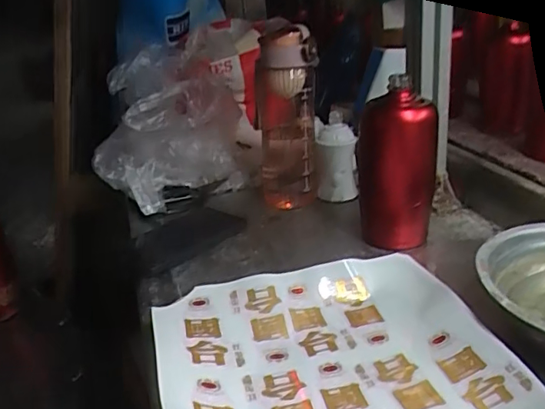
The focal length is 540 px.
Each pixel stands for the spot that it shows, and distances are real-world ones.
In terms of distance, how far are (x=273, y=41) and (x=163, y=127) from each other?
0.22 meters

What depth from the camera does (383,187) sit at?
0.61m

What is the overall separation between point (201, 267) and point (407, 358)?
0.26 metres

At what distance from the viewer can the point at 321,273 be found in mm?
534

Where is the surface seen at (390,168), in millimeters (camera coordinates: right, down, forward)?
(128, -39, 586)

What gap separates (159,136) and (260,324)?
411 mm

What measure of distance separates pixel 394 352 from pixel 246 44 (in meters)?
0.88

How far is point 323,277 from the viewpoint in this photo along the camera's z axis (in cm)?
52.9

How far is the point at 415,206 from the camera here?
23.00 inches

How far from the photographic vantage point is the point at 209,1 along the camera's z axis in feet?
3.79

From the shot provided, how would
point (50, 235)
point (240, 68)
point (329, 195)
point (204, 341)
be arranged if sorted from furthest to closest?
point (50, 235) → point (240, 68) → point (329, 195) → point (204, 341)

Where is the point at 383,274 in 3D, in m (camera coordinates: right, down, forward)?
(0.111, 0.070, 0.536)

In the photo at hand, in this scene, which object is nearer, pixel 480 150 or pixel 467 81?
pixel 480 150

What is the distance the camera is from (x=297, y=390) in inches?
16.33

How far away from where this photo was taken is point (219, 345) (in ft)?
1.50

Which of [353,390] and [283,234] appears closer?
[353,390]

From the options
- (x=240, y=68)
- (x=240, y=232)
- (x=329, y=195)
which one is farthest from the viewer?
(x=240, y=68)

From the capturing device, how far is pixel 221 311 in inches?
19.56

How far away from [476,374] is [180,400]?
0.736 ft

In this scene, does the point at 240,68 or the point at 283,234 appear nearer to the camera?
the point at 283,234

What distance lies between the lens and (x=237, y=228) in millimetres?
675

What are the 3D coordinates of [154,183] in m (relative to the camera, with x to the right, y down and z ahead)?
(-0.167, -0.030, 0.758)

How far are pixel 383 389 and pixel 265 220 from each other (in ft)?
1.02
